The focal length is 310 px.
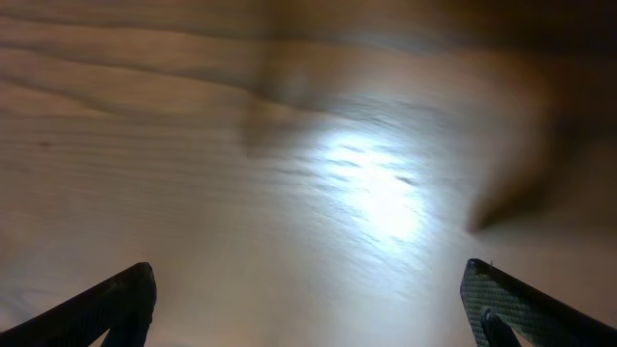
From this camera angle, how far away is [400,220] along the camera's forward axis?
0.363 ft

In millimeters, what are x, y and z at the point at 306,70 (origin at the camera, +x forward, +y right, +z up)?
(93, 0, 30)

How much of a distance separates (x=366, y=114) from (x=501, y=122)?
3.6cm

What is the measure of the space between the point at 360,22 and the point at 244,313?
0.171m

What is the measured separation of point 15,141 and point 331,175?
179 mm

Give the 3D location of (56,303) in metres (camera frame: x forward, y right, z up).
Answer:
(0.308, -0.248, -0.130)

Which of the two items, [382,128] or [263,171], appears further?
[263,171]

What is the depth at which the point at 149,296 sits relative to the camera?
9.3 centimetres

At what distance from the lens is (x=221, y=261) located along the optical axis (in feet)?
0.541

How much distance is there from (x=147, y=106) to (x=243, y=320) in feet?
0.456

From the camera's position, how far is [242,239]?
148mm

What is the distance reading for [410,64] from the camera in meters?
0.082

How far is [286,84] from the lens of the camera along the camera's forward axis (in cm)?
9.7

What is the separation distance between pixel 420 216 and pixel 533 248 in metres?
0.035

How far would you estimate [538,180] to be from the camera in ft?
0.286

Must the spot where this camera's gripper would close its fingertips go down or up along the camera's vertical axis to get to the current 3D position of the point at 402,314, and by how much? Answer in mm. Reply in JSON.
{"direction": "down", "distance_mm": 29}

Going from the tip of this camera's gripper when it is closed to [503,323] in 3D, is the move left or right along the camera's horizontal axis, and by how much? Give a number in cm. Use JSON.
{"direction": "right", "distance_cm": 5.2}

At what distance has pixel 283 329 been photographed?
18.1 cm

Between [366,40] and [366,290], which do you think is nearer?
[366,40]

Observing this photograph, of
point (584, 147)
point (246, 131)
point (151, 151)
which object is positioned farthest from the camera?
point (151, 151)

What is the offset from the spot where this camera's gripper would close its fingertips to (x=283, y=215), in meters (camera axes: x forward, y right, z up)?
(0.035, -0.009, 0.017)

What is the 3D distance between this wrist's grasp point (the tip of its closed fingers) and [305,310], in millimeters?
78

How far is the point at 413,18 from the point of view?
7.6 cm

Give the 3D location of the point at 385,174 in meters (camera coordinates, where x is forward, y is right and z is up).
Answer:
(0.103, 0.026, -0.001)

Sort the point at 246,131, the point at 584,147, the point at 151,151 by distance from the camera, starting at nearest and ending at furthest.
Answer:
the point at 584,147
the point at 246,131
the point at 151,151

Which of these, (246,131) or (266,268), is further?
(266,268)

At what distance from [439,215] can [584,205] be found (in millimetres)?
38
